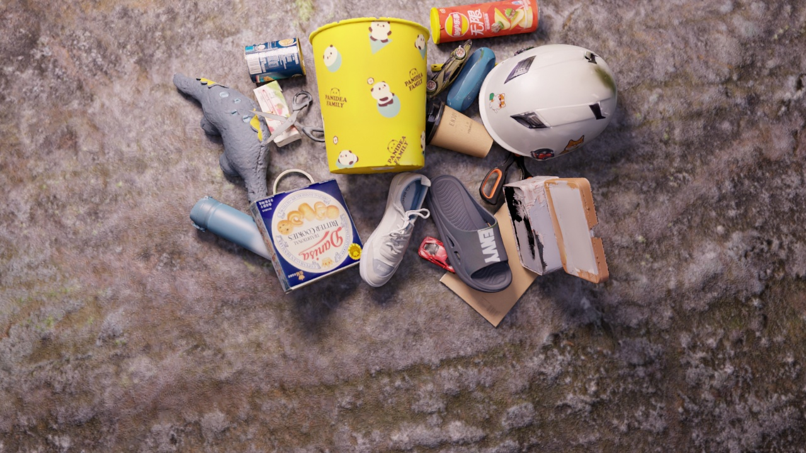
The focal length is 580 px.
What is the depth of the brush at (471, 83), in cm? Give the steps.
Edge pixels: (490, 49), (452, 108)
True size parallel to the image plane ~ 14.3 cm
Apparent size = sqrt((490 - 452)**2 + (108 - 49)**2) = 70 px
Depth = focal length * true size / apparent size = 580 * 14.3 / 70 = 118.5 cm
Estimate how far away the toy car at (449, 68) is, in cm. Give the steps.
Edge pixels: (470, 39), (428, 97)
True size parallel to the image plane ~ 14.5 cm
Apparent size = sqrt((470 - 428)**2 + (97 - 39)**2) = 72 px
Depth = focal length * true size / apparent size = 580 * 14.5 / 72 = 116.8 cm
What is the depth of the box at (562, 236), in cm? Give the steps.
Edge pixels: (547, 176), (569, 274)
True size parallel to the image plane ~ 18.2 cm
Apparent size = sqrt((569 - 547)**2 + (274 - 176)**2) = 100 px
Depth = focal length * true size / apparent size = 580 * 18.2 / 100 = 105.6 cm
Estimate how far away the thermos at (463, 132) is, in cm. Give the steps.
Edge pixels: (425, 121), (492, 140)
True size parallel to the image plane ~ 14.1 cm
Apparent size = sqrt((492 - 425)**2 + (140 - 121)**2) = 70 px
Depth = focal length * true size / apparent size = 580 * 14.1 / 70 = 116.8 cm
